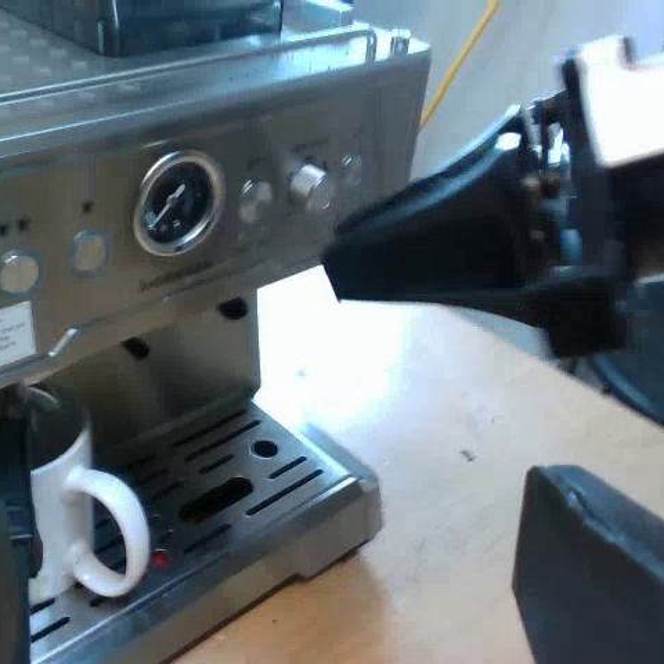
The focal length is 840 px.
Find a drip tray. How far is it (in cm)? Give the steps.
Pixel: (251, 505)
Opposite edges: (132, 443), (231, 616)
Span in the image = sqrt((231 - 132)**2 + (616 - 443)**2) = 199 px
Actual span ~ 13.0 cm
Depth = focal length * actual span / span in the image = 840 * 13.0 / 199 = 54.9 cm
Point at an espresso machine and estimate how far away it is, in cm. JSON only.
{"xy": [51, 208], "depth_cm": 30.2}
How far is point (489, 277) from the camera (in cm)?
25.6
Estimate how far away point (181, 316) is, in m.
0.372
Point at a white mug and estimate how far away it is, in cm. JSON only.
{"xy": [64, 477], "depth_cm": 40.7}
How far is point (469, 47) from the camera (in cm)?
141.7
